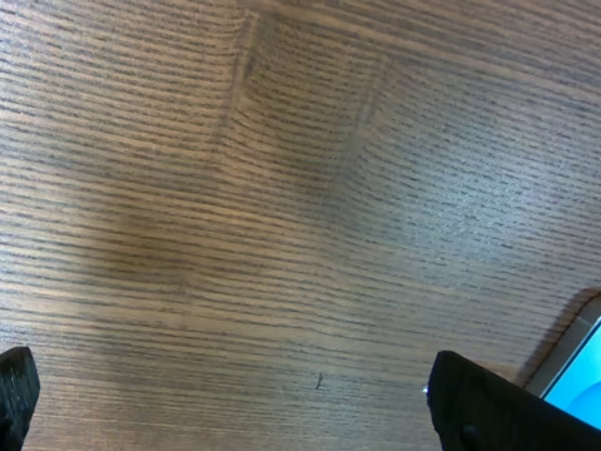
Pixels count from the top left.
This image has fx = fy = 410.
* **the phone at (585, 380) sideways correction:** 0.134 m right
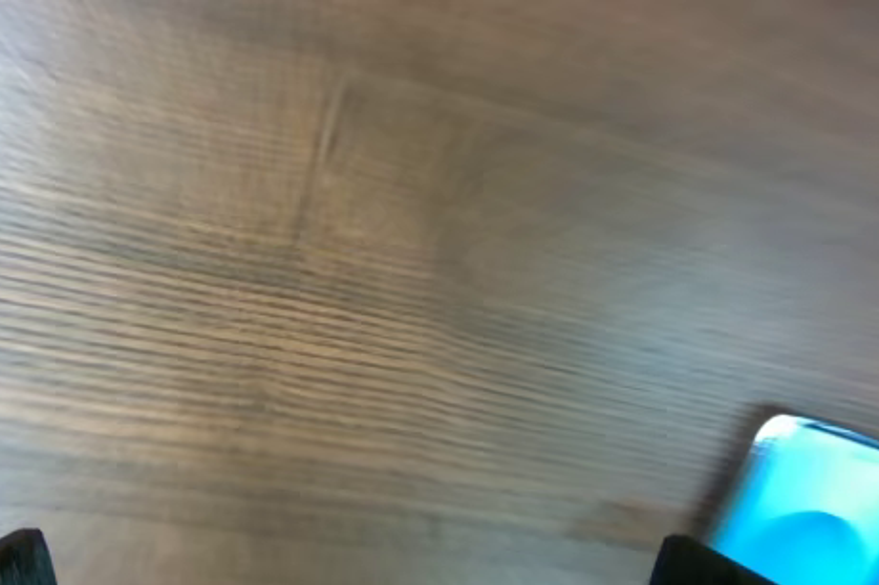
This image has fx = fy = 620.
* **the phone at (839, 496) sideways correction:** 0.148 m right
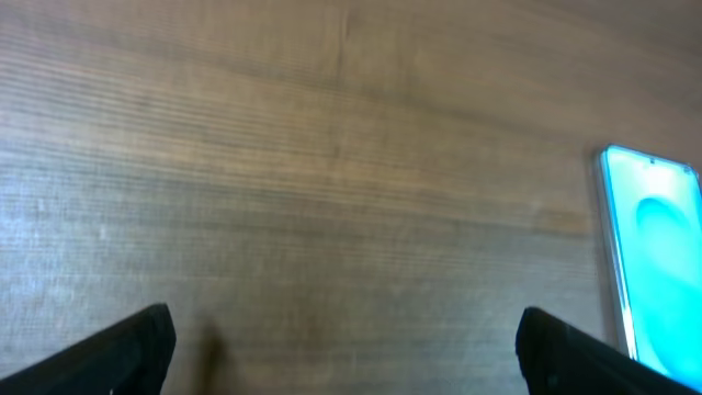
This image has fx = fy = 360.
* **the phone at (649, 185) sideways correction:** 0.166 m right
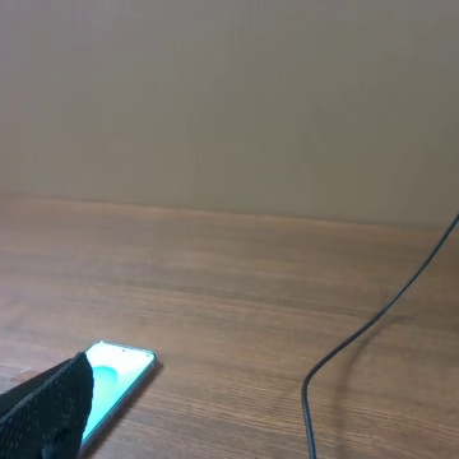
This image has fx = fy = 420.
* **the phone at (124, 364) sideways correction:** 0.143 m left
